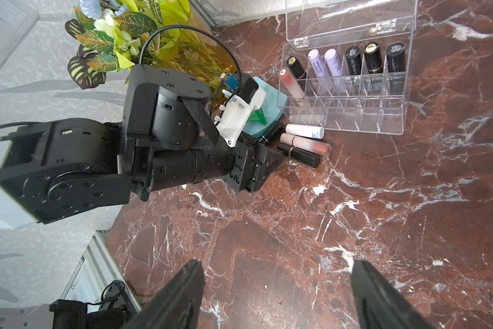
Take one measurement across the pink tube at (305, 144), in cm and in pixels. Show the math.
Physical size ≈ 9.2 cm
Edge pixels: (280, 137), (330, 151)
Apparent size = √((330 − 280)² + (151 − 137)²) = 52 px
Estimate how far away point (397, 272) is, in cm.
24.2
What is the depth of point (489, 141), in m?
0.242
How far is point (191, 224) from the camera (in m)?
0.437
